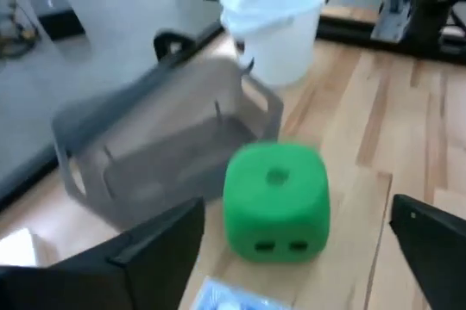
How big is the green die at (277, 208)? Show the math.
Actual span ≈ 9.7 cm
Edges: (277, 144), (277, 261)
Span in pixels = 261 − 144 = 117 px
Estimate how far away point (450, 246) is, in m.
0.07
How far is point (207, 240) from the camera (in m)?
0.26
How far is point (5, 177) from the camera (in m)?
0.30
